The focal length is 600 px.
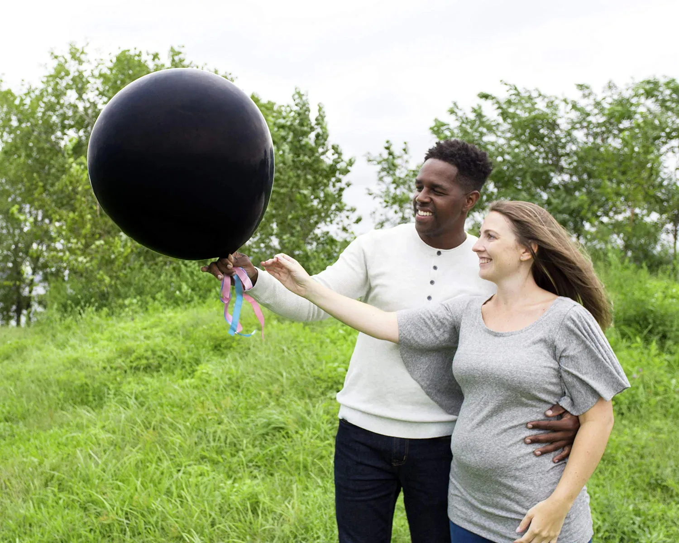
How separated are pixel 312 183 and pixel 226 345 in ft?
8.63

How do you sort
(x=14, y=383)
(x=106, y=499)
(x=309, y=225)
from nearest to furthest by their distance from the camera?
(x=106, y=499)
(x=14, y=383)
(x=309, y=225)

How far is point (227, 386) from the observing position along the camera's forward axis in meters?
5.16

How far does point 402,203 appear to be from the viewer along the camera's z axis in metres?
10.6

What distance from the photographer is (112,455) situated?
13.6 feet

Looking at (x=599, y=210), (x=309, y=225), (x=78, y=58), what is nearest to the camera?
(x=309, y=225)

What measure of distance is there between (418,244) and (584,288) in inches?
22.9

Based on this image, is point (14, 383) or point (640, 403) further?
point (14, 383)

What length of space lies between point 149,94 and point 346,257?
103 centimetres

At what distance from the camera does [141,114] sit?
54.3 inches

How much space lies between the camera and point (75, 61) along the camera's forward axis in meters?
16.3

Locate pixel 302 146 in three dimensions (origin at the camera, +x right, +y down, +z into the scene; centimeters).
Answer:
(-48, -164, 787)

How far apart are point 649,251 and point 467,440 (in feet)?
30.7

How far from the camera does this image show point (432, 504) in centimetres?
206

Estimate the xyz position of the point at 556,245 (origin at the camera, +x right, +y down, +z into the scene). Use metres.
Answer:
(0.70, -0.08, 1.95)

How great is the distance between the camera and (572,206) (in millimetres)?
11797

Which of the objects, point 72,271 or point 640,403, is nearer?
point 640,403

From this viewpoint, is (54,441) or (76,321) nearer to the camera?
(54,441)

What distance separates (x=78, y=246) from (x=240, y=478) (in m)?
7.44

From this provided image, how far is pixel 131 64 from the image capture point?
15.7m

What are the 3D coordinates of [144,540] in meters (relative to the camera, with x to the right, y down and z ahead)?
(-1.07, 1.47, 3.29)

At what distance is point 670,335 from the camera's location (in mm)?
5832

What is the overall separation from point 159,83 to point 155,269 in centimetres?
964
